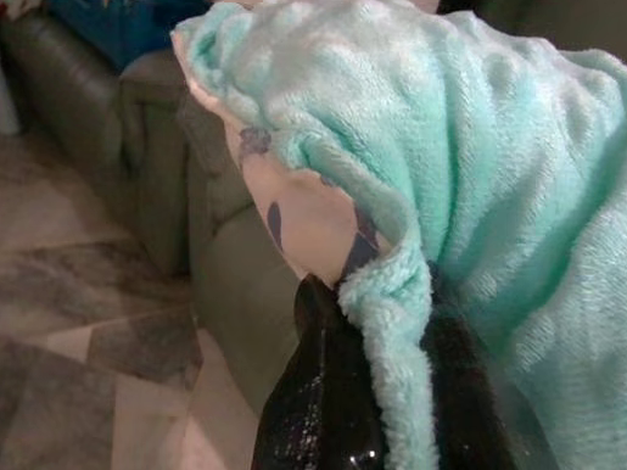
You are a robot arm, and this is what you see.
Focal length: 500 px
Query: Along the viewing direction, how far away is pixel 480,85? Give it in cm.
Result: About 10.3 centimetres.
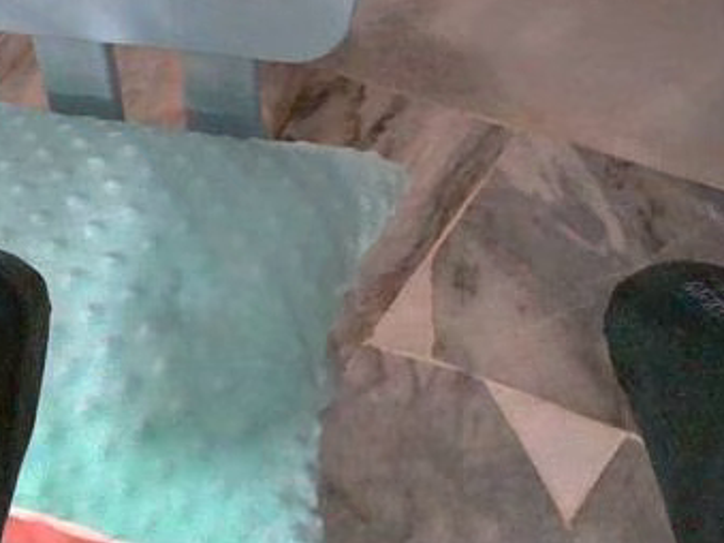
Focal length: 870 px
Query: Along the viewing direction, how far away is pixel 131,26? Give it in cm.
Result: About 47.7 centimetres.
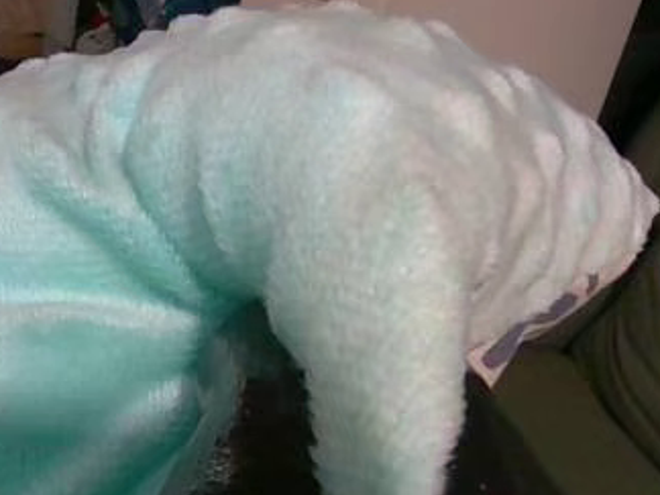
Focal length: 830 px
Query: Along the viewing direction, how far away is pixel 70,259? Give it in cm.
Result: About 10.2 centimetres.
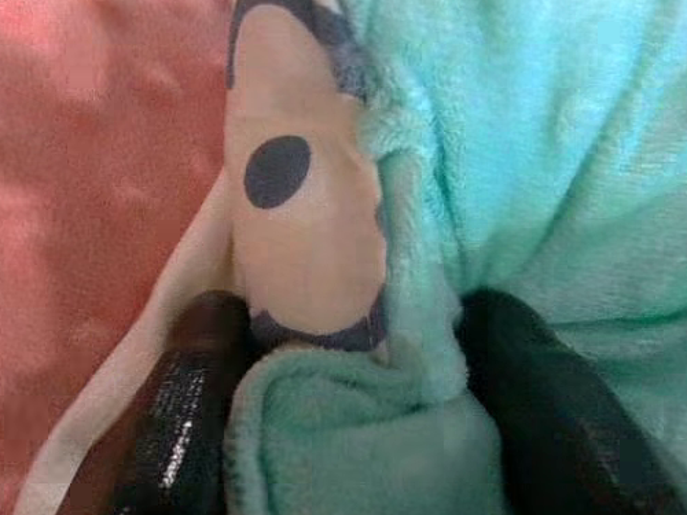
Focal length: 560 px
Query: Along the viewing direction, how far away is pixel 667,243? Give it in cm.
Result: About 9.0 centimetres.
